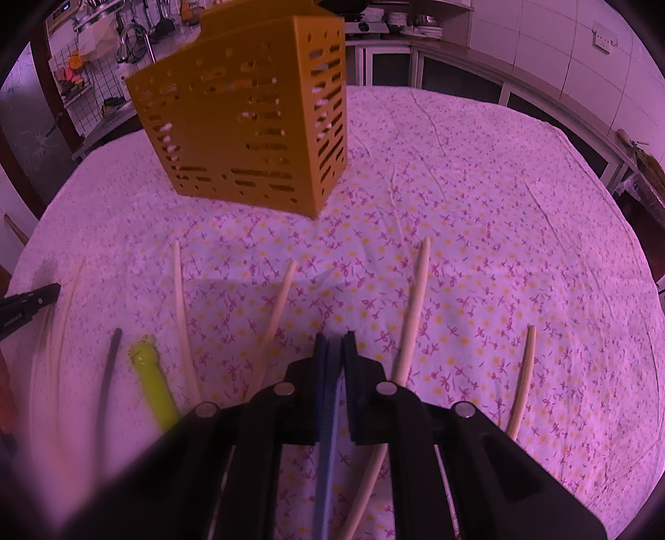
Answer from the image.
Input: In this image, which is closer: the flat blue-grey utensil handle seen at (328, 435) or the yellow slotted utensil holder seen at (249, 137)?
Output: The flat blue-grey utensil handle
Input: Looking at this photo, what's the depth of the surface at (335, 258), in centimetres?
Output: Approximately 15.6 cm
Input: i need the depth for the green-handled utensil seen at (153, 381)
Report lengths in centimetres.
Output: Approximately 10.9 cm
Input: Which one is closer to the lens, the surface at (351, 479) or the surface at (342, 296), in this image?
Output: The surface at (351, 479)
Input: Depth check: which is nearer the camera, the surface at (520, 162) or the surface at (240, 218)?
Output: The surface at (240, 218)
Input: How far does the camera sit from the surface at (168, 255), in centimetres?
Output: Approximately 16.6 cm
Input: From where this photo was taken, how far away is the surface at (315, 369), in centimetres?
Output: Approximately 8.6 cm
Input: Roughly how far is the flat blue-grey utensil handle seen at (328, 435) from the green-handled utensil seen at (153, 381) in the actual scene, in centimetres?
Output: Approximately 10.1 cm
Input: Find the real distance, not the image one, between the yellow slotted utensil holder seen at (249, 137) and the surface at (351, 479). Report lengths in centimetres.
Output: Approximately 19.4 cm
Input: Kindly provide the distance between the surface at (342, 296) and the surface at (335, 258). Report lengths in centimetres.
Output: Approximately 2.6 cm
